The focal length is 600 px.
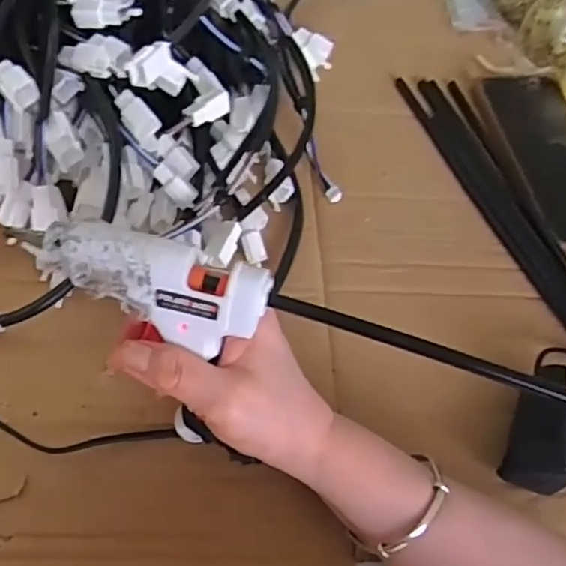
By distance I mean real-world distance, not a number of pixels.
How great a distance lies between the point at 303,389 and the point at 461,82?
37.7 cm

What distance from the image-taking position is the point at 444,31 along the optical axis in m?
0.622

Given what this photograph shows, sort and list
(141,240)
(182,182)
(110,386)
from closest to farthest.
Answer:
(141,240)
(110,386)
(182,182)

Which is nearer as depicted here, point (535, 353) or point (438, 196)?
point (535, 353)

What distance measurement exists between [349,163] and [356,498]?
29.3cm

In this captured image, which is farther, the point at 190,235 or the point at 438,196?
the point at 438,196

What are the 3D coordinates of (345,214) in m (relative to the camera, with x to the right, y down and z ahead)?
(0.041, -0.045, 0.480)

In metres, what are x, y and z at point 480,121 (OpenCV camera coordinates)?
(0.149, -0.119, 0.561)

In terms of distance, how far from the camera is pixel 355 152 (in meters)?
0.521

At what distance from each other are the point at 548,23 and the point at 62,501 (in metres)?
0.551

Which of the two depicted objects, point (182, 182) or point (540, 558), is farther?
point (182, 182)

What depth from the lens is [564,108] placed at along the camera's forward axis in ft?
2.000

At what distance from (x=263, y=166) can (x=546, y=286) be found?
22.1cm

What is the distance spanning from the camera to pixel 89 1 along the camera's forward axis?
0.420 metres

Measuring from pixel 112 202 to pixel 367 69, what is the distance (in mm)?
292

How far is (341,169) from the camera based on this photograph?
50.9cm

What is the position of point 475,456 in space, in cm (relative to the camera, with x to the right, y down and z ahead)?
(11.4, 10.7, 37.5)

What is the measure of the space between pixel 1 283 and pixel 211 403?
0.203 metres

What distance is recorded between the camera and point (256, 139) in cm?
43.3

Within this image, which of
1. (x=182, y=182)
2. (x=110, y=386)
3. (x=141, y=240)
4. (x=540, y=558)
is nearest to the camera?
(x=141, y=240)

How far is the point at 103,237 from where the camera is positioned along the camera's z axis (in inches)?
10.39

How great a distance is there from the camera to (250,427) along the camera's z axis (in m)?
0.276

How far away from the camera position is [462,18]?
643mm
